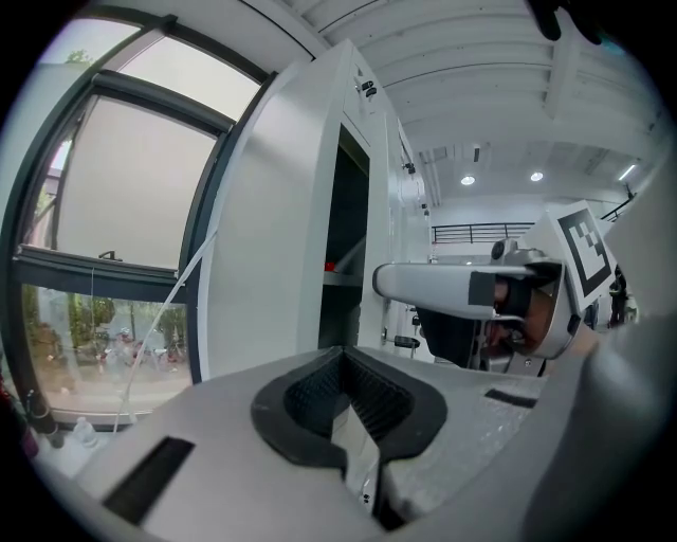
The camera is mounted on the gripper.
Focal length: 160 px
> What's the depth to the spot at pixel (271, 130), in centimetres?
26.2 cm
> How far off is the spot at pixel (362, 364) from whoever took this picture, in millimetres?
84 mm
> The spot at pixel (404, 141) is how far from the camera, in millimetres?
502 mm
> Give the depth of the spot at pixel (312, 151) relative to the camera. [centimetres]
15.3 cm
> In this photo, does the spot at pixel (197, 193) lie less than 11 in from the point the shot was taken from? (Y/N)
N
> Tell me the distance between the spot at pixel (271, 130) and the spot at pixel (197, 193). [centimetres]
58.1 cm
